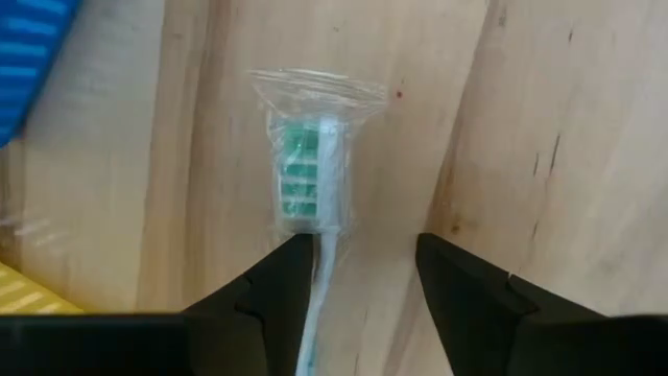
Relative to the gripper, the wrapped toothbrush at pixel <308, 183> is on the left.
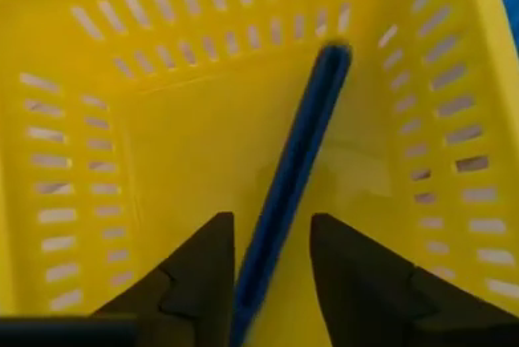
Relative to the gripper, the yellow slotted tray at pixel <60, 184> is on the left.
